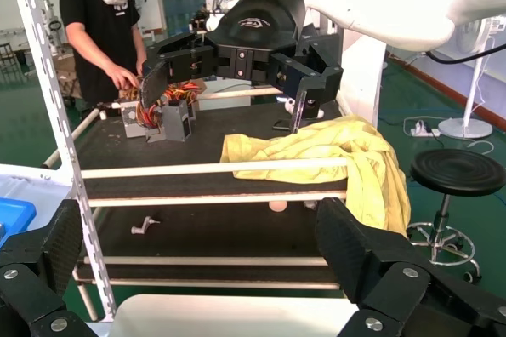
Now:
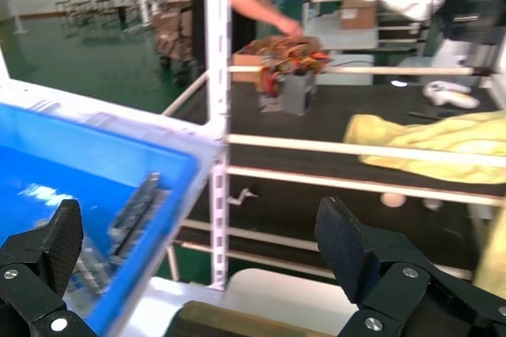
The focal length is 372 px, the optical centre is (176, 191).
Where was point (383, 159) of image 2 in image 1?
[249, 172]
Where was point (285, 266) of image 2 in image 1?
[189, 284]
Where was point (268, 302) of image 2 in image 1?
[149, 324]
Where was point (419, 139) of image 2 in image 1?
[277, 150]
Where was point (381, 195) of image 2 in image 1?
[268, 203]
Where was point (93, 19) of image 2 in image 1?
out of view
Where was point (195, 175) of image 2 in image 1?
[30, 221]
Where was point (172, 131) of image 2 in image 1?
[28, 179]
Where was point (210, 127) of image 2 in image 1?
[63, 170]
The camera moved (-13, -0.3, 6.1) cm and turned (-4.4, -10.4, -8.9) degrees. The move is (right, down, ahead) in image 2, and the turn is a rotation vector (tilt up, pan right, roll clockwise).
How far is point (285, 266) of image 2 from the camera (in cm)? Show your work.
Match in image 1: (189, 284)
Lens distortion: small
Without the rotation = (189, 284) rotated by (4.4, 10.4, 8.9) degrees = (244, 262)
Parallax in x = 244 - 285 = -41 px
Pixels from centre = 244 - 176 = 68 px
Depth = (focal length · move right - pixels from centre · move ahead) / parallax = (372 · (-13) - 68 · 6.1) / (-41) = (-4836 - 414.8) / (-41) = -5250.8 / (-41) = 128.1 cm
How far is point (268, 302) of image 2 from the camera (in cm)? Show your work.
Match in image 1: (149, 324)
Lens distortion: small
Without the rotation = (149, 324) rotated by (4.4, 10.4, 8.9) degrees = (199, 292)
Parallax in x = 199 - 268 = -69 px
Pixels from centre = 199 - 176 = 23 px
Depth = (focal length · move right - pixels from centre · move ahead) / parallax = (372 · (-13) - 23 · 6.1) / (-69) = (-4836 - 140.3) / (-69) = -4976.3 / (-69) = 72.1 cm
